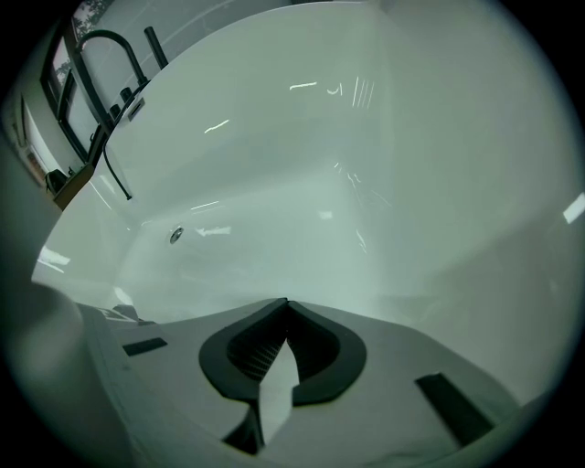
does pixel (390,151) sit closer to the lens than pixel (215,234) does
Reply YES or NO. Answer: YES
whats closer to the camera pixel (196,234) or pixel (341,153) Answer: Pixel (341,153)
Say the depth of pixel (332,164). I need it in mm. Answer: 323mm
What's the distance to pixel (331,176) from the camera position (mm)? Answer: 334mm
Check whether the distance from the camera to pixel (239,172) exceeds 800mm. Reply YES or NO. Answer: NO
